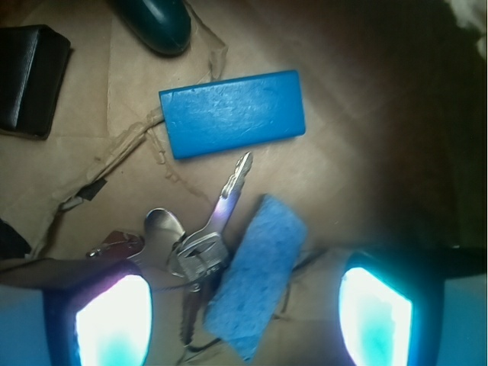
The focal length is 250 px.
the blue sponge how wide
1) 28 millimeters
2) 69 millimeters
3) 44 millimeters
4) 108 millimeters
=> 1) 28 millimeters
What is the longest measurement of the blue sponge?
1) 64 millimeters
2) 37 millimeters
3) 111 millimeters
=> 1) 64 millimeters
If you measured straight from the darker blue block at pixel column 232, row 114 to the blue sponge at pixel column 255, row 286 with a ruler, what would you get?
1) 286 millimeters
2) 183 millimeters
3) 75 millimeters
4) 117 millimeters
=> 3) 75 millimeters
